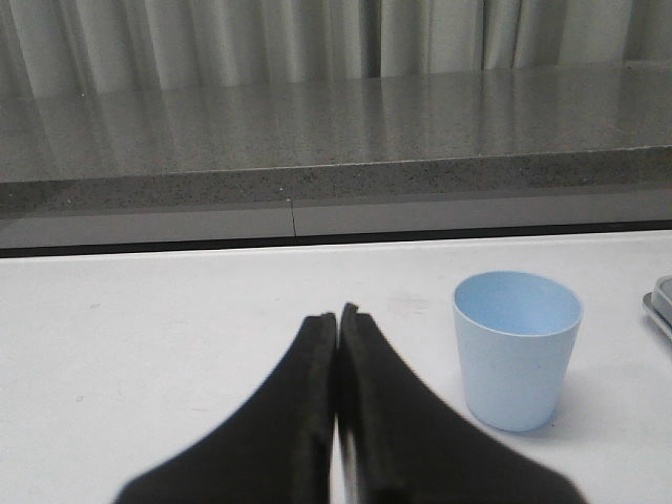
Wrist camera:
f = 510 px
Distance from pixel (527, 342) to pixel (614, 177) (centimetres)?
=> It comes to 32.4 cm.
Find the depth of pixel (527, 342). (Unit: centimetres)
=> About 29.0 cm from the camera.
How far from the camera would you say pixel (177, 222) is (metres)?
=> It's about 0.589 m away.
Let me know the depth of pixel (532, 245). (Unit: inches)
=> 21.8 in from the camera.
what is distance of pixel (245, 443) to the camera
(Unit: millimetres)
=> Maybe 68 mm.
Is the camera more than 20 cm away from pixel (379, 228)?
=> yep
